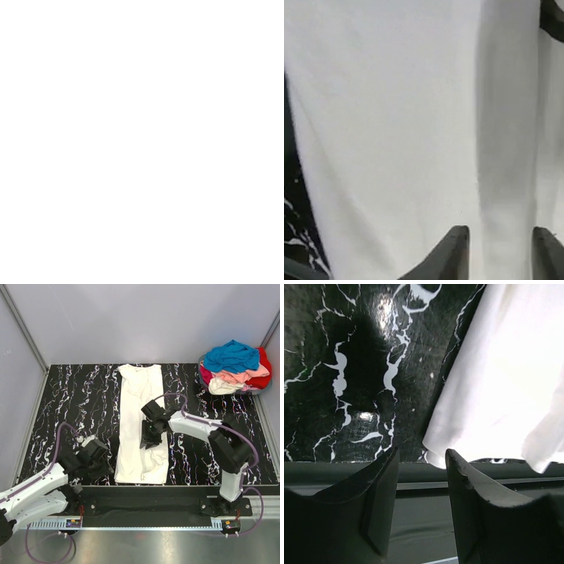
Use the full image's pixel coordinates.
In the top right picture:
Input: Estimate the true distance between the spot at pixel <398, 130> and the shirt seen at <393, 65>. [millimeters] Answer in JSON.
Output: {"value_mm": 30}
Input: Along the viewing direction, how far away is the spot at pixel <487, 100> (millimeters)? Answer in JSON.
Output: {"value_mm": 149}
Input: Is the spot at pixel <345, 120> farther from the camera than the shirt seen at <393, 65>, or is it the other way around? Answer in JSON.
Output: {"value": "spot at pixel <345, 120>"}
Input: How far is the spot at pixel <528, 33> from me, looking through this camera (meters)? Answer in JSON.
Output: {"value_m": 0.131}
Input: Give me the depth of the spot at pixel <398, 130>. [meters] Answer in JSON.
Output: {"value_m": 0.194}
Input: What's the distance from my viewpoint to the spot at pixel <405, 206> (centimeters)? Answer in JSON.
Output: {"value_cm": 22.2}
